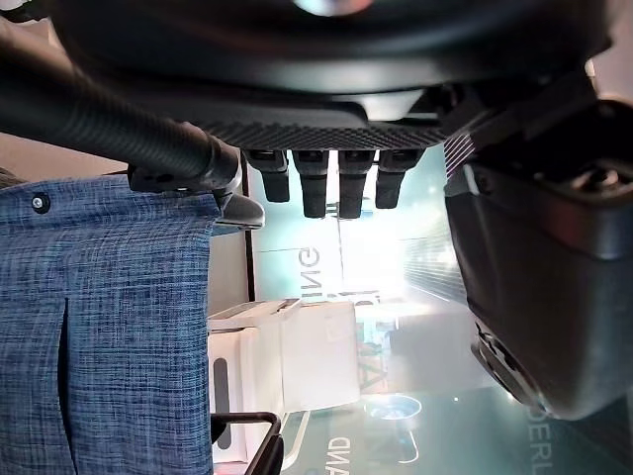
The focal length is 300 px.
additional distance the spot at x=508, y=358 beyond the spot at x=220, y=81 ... 2.7 centimetres.
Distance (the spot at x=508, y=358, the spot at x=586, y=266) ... 3.5 centimetres.
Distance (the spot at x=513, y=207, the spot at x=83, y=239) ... 24.3 centimetres.
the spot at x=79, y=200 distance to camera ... 20.6 centimetres.
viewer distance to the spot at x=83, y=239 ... 19.8 centimetres.
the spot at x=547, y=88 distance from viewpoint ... 5.2 centimetres.
